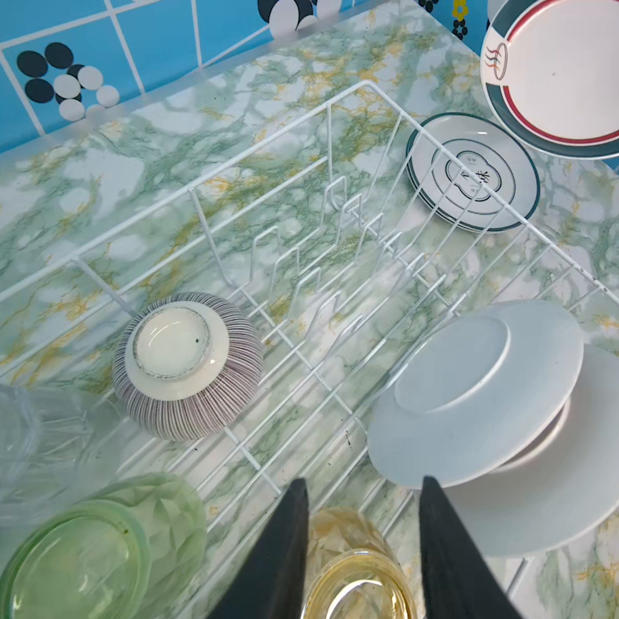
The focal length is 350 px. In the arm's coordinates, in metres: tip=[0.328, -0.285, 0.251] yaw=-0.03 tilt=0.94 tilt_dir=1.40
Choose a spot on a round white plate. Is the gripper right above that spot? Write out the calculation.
Round white plate: at (485, 382)
Where the gripper would land: (307, 486)
Offset right in the image ~ 0.101 m
Offset up in the image ~ 0.056 m
Image right, in the arm's axes = (cos(yaw), sin(yaw)) = (cos(-0.03), sin(-0.03)) = (1.000, -0.030)
Image up, in the arm's axes = (-sin(yaw), cos(yaw)) = (0.030, 1.000)
Move = offset right * image right + offset up * image up = 0.101 * (1.000, -0.030) + 0.056 * (0.030, 1.000) = (0.103, 0.053) m
New position = tip + move = (0.328, -0.285) + (0.103, 0.053) = (0.431, -0.232) m
Length of the move = sqrt(0.103**2 + 0.053**2) = 0.116 m
Lined up (within 0.02 m)? 0.116 >= 0.02, so no
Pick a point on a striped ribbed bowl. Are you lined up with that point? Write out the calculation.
Striped ribbed bowl: at (177, 417)
Where the gripper would land: (307, 486)
Offset right in the image ~ -0.098 m
Offset up in the image ~ 0.043 m
Image right, in the arm's axes = (cos(yaw), sin(yaw)) = (cos(-0.03), sin(-0.03)) = (1.000, -0.030)
Image up, in the arm's axes = (-sin(yaw), cos(yaw)) = (0.030, 1.000)
Move = offset right * image right + offset up * image up = -0.098 * (1.000, -0.030) + 0.043 * (0.030, 1.000) = (-0.097, 0.046) m
New position = tip + move = (0.328, -0.285) + (-0.097, 0.046) = (0.231, -0.239) m
Length of the move = sqrt((-0.097)**2 + 0.046**2) = 0.107 m
Lined up (within 0.02 m)? 0.107 >= 0.02, so no
